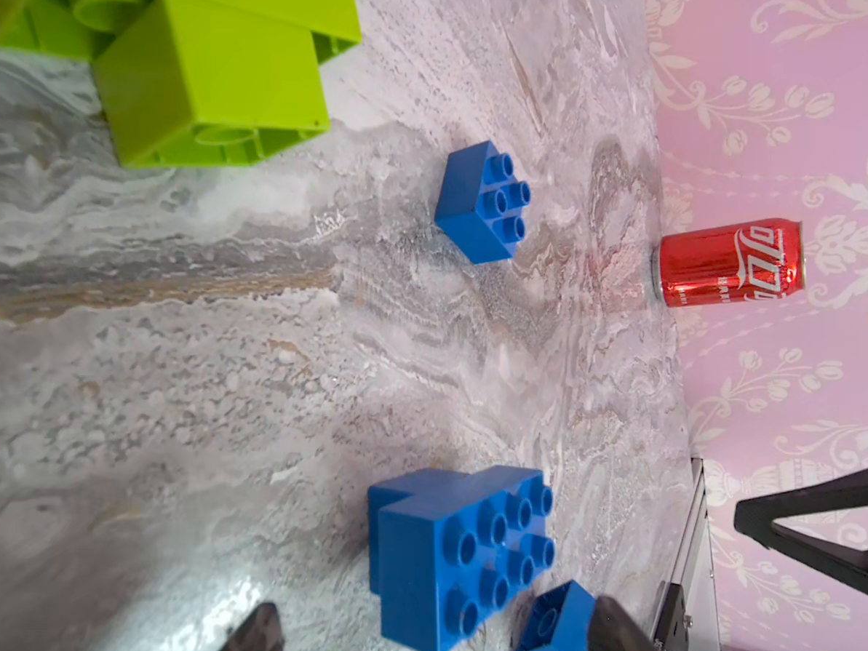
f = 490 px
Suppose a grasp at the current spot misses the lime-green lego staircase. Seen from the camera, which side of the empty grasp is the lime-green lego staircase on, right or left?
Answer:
left
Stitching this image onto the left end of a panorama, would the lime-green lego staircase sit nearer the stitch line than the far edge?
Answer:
no
